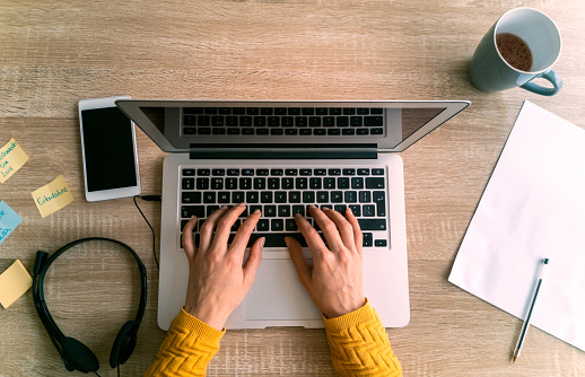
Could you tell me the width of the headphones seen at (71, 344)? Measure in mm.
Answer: 169 mm
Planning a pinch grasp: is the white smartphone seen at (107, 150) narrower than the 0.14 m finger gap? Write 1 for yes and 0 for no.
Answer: 1
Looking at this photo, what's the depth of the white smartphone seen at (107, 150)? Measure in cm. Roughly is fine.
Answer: 63 cm
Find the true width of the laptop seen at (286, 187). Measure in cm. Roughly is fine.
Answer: 32 cm
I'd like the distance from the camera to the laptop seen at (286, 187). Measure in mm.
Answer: 618 mm
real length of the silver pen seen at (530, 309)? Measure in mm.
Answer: 144 mm
